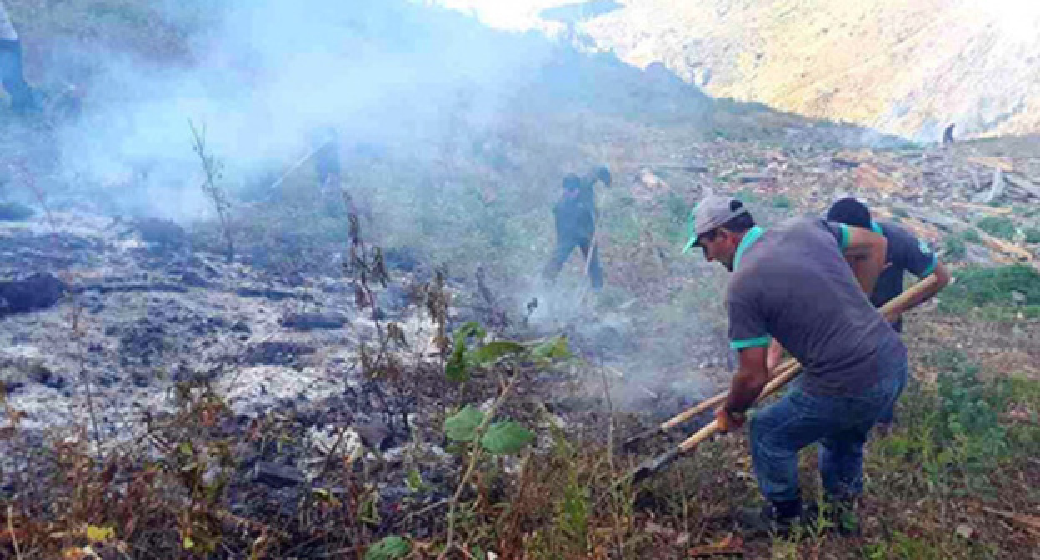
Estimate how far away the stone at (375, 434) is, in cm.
349.2
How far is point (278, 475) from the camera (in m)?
2.936
